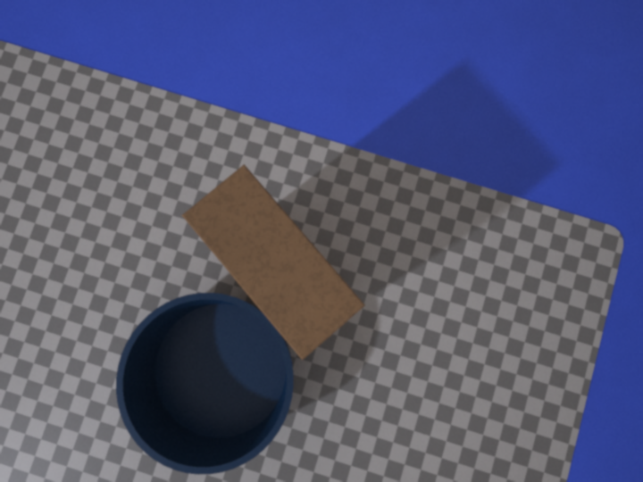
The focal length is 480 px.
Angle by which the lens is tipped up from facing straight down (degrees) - 6°
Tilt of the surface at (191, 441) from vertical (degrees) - 5°
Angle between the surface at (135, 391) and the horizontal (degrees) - 86°
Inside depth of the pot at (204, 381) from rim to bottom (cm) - 5.0 cm
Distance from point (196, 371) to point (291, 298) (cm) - 15.7 cm
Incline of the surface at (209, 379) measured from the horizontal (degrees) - 0°
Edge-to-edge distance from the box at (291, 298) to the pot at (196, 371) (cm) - 0.8 cm
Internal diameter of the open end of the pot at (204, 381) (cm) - 10.5 cm
